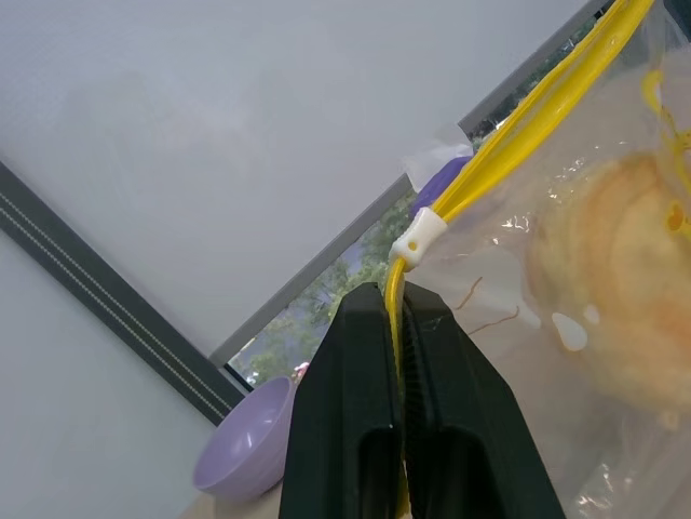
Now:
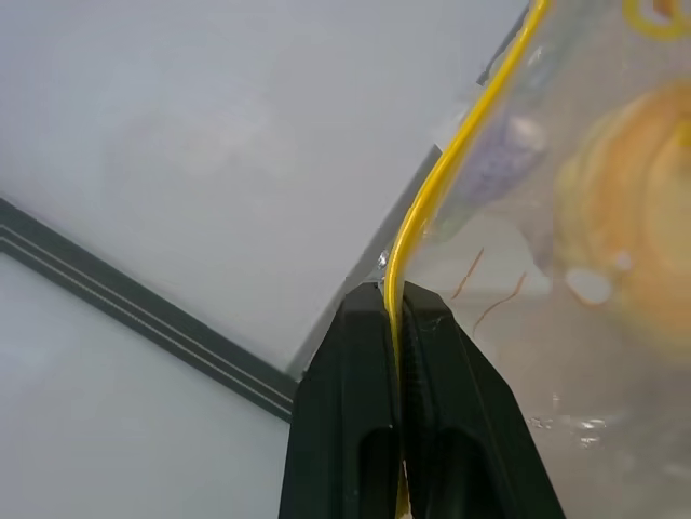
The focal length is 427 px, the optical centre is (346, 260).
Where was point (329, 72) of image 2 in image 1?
[325, 75]
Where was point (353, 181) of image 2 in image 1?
[322, 183]
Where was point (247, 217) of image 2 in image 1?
[210, 191]
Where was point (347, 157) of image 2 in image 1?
[322, 159]
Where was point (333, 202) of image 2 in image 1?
[298, 198]
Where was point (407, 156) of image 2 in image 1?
[378, 173]
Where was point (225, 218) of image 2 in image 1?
[187, 186]
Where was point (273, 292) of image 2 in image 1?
[218, 270]
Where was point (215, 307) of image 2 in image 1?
[154, 271]
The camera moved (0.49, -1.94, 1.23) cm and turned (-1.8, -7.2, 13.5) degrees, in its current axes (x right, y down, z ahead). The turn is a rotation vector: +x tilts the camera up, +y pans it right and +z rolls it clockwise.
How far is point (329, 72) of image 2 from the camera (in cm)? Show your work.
In image 1: (325, 75)
Lens distortion: small
Corrected for the turn = (325, 75) rotated by (1.8, 7.2, -13.5) degrees = (334, 64)
Disparity in y = 64 - 72 = -8 px, too small to triangulate
Depth by eye ≈ 67.2 cm
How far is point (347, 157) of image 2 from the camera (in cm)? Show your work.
In image 1: (322, 159)
Lens distortion: small
Corrected for the turn = (322, 159) rotated by (1.8, 7.2, -13.5) degrees = (351, 147)
Disparity in y = 147 - 157 = -10 px
Pixels from centre = 147 - 260 = -113 px
Depth = (focal length · move down - pixels from centre · move ahead) / disparity = (427 · (-1.94) - (-113) · 1.23) / (-10) = (-828.38 - (-138.99)) / (-10) = -689.39 / (-10) = 68.9 cm
